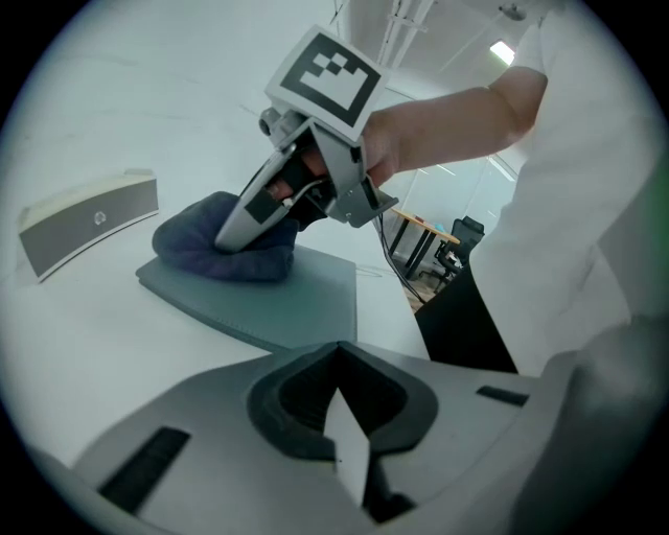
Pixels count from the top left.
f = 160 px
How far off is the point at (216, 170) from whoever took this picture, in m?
0.413 m.
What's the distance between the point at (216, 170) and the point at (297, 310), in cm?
59.3 cm.
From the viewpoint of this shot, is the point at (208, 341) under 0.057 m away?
Nope.
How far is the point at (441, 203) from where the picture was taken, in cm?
215.0 cm.
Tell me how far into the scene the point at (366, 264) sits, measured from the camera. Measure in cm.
24.9 cm.
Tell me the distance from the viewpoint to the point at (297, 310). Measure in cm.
13.3 cm.
